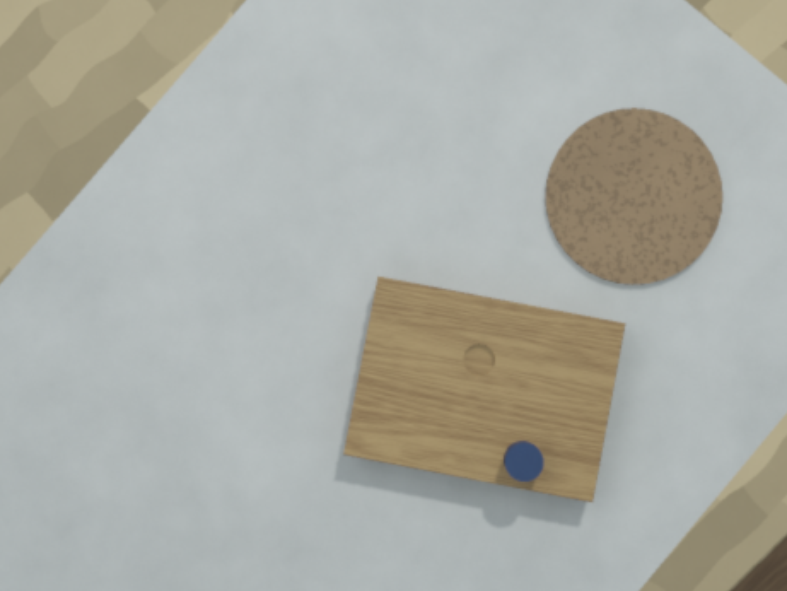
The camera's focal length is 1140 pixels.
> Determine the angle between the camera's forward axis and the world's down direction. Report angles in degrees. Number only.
4
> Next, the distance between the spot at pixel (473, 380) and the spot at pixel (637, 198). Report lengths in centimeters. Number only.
14.2
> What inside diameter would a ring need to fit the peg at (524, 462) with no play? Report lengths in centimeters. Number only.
2.1
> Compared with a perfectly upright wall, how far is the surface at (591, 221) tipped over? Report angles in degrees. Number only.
90
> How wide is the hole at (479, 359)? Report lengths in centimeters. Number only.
1.8
